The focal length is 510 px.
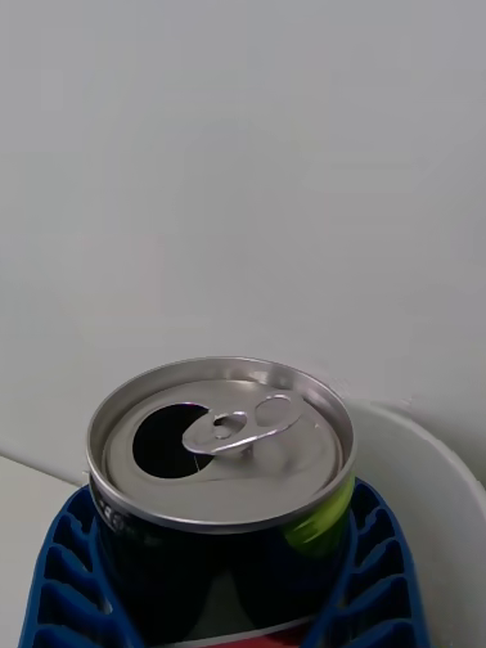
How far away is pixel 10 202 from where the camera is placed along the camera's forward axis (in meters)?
0.387

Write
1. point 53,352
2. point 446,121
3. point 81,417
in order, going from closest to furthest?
1. point 446,121
2. point 53,352
3. point 81,417

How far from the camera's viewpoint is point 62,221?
1.220 feet

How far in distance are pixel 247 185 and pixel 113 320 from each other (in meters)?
0.172

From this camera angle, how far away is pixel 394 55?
22.5cm

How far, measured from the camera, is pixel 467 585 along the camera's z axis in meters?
0.252

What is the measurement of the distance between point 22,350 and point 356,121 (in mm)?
388

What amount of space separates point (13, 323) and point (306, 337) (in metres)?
0.298

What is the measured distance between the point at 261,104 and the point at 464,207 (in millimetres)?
114

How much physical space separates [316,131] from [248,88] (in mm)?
43

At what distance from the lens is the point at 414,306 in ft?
0.907

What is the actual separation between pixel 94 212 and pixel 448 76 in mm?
237

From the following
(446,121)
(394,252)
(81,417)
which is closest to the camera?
(446,121)

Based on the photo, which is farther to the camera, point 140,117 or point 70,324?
point 70,324

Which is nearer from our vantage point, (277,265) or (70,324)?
(277,265)

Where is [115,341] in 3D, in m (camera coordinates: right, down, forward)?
(-0.106, 0.014, 0.415)

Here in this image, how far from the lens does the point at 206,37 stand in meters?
0.259

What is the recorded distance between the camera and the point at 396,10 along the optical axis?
8.53 inches

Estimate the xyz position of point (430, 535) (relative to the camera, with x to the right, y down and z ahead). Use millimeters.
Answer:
(109, 123, 298)

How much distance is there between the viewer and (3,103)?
34.0 centimetres

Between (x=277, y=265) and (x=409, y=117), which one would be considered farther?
(x=277, y=265)

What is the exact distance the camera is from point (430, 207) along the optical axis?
0.815ft

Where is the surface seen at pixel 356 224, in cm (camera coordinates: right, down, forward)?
(6.0, -5.3, 27.0)
